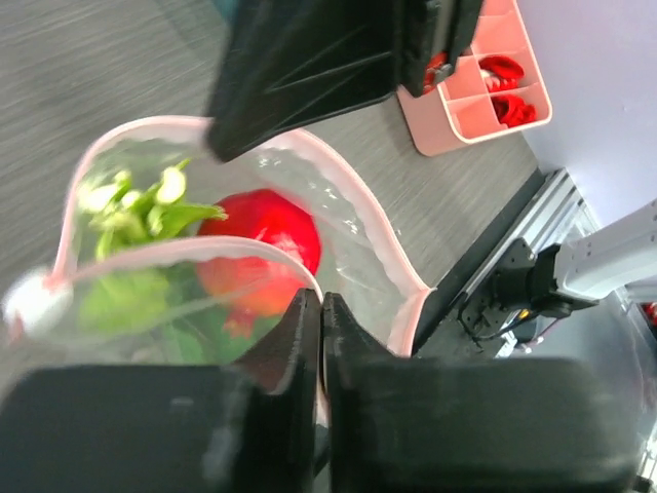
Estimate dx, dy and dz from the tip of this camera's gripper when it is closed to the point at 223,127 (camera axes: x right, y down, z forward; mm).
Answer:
(-37, -64, 4)

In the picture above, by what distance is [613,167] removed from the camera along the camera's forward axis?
0.710 m

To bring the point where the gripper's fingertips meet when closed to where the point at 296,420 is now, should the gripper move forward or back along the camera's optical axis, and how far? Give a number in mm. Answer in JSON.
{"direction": "back", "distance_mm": 100}

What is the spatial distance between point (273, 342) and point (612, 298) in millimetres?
891

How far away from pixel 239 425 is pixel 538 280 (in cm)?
57.5

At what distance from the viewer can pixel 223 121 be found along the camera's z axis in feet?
0.496

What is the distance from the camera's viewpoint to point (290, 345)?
9.1 cm

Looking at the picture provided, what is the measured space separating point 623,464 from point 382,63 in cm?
15.0

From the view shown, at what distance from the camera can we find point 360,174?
1.765 ft

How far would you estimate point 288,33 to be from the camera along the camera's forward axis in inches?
4.87

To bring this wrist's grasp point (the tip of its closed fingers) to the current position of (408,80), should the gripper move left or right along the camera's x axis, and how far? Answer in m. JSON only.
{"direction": "right", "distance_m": 0.034}

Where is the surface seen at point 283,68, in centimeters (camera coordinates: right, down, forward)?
(-1.6, -6.2, 13.8)

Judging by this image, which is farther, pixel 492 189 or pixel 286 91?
pixel 492 189

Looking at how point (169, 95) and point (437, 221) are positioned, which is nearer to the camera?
point (169, 95)

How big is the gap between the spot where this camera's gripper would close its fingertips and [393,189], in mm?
433

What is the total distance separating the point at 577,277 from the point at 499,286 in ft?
0.482

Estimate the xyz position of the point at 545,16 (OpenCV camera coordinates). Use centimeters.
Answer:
(34.7, -37.1, 63.8)

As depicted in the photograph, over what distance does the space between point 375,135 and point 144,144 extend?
44.5cm

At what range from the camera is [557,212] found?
0.736 metres

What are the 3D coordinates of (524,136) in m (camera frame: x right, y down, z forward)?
(0.354, -0.205, 0.727)

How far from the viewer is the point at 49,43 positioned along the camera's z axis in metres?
0.384

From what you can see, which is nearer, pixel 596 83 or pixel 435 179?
pixel 435 179

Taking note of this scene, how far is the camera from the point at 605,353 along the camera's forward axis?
0.740 m

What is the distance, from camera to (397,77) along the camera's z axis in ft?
0.516

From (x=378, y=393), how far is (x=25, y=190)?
1.420ft

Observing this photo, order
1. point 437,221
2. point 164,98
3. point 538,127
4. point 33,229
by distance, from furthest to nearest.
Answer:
point 538,127
point 437,221
point 164,98
point 33,229

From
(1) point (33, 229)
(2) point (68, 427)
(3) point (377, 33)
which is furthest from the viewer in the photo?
(1) point (33, 229)
